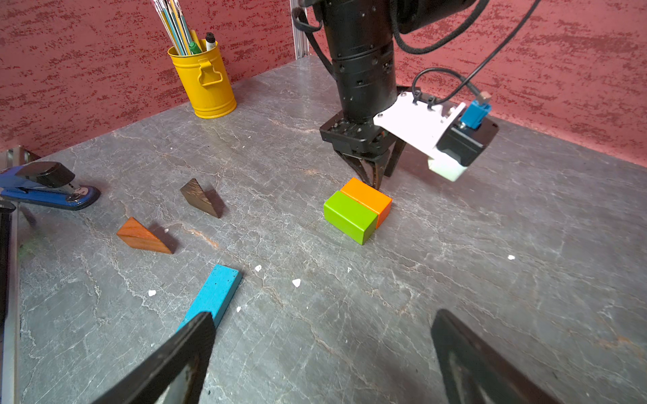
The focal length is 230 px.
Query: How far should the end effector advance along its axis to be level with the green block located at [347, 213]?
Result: Approx. 17.0 centimeters.
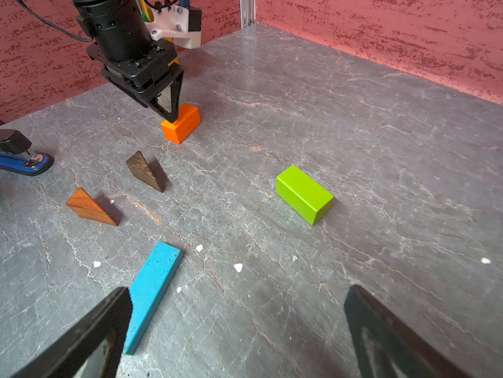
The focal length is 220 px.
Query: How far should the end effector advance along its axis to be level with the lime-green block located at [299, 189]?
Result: Approx. 15.6 centimeters.
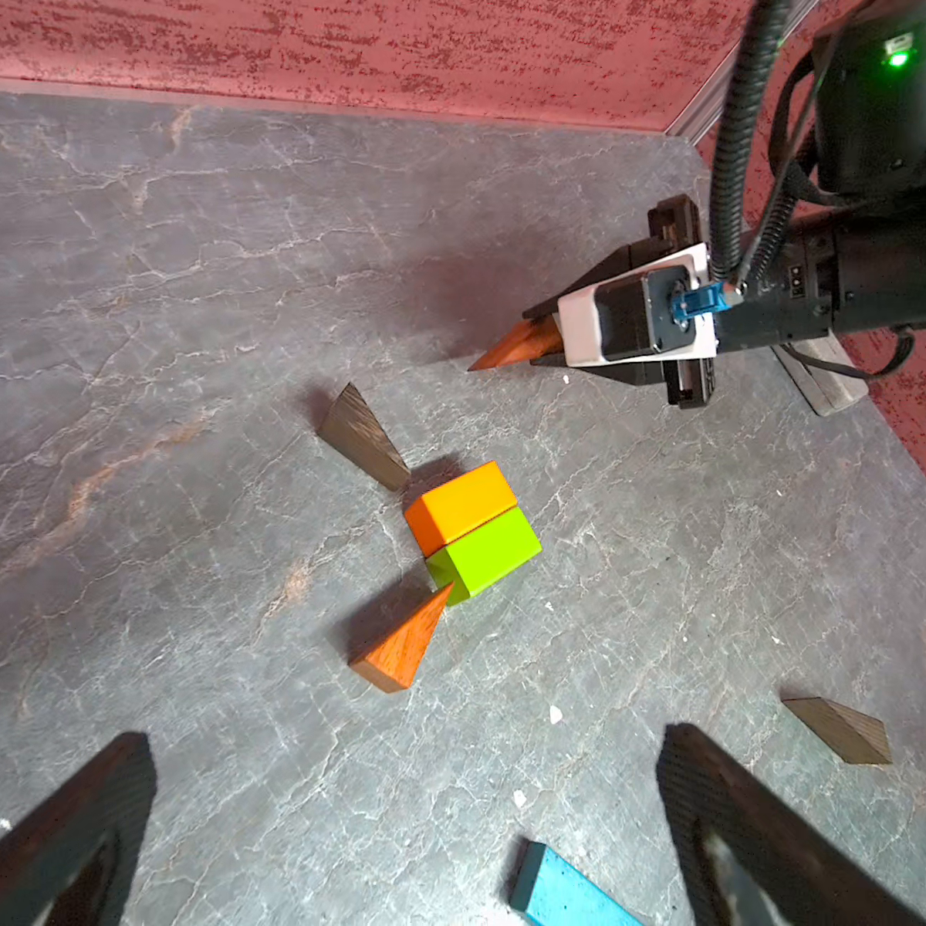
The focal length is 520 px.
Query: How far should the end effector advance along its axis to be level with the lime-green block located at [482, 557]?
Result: Approx. 17.9 centimeters.
